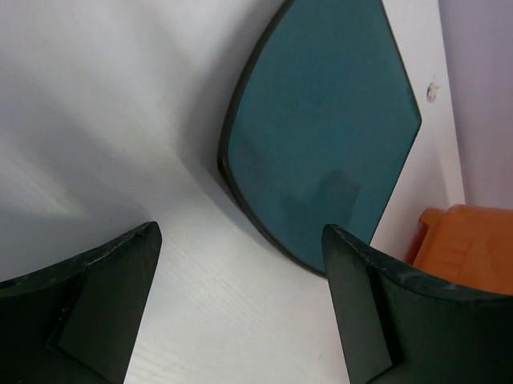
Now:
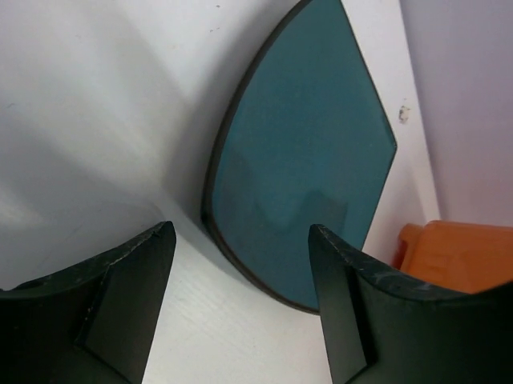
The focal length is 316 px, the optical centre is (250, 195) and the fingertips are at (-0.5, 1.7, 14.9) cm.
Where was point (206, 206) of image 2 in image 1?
[222, 159]
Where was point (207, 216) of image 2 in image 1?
[224, 168]
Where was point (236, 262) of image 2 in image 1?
[252, 216]
